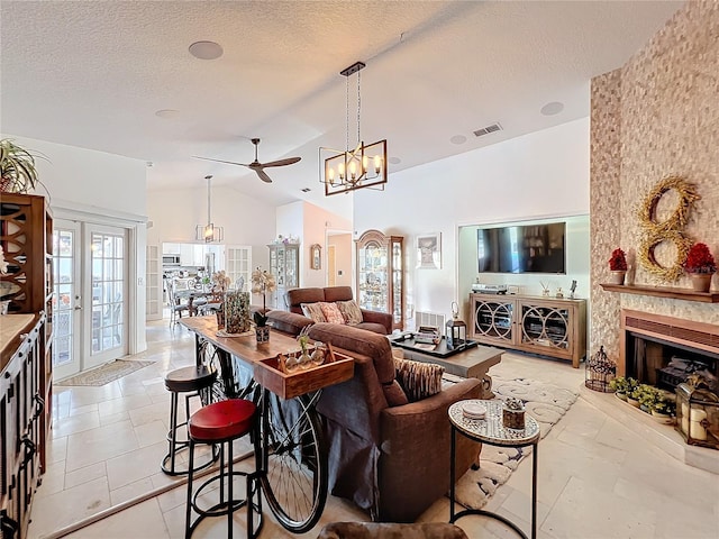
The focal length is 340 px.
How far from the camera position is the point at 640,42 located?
10.1 ft

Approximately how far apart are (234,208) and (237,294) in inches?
303

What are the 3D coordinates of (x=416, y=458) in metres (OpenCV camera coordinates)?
(0.31, 1.02, 1.85)

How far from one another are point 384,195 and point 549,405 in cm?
484

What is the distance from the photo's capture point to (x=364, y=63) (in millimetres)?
3270

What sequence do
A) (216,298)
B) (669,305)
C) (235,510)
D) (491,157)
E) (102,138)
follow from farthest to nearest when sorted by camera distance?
(216,298) > (491,157) > (102,138) > (669,305) > (235,510)

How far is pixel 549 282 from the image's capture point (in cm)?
526

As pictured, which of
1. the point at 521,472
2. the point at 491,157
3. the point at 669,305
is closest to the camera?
the point at 521,472

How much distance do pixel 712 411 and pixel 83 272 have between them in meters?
6.62

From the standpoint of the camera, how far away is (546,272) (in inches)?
200

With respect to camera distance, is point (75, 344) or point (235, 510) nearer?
point (235, 510)

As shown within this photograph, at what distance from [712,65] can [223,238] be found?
9212 millimetres

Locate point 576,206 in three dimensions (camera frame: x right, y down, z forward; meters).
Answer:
(2.84, -0.83, 4.46)

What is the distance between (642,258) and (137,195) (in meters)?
6.43

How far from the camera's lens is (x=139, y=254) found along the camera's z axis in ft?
17.7

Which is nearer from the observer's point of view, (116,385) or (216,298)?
(116,385)

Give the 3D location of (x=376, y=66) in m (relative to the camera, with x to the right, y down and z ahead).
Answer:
(0.17, -2.00, 3.37)

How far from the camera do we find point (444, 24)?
9.07 ft

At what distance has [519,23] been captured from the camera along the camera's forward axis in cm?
276

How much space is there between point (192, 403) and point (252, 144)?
3.80 metres

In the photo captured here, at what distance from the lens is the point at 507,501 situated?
209 centimetres

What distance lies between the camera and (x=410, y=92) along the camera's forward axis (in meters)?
3.87

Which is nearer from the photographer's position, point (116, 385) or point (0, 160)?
point (0, 160)
